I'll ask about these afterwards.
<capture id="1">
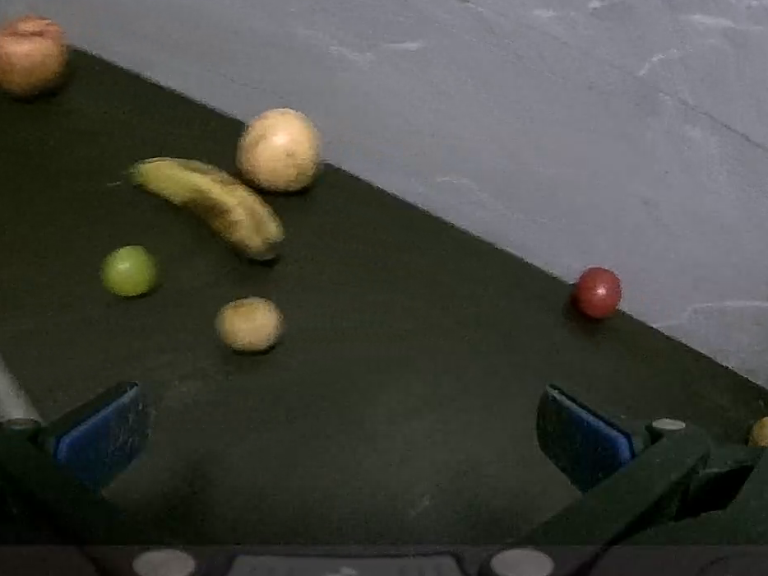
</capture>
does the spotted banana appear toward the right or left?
left
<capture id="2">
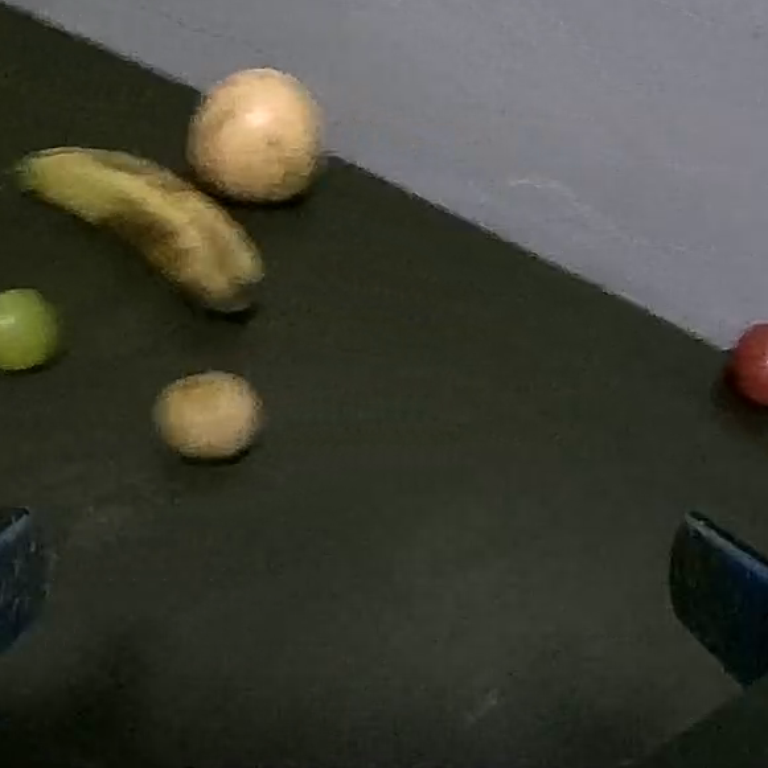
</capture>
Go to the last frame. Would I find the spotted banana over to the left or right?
left
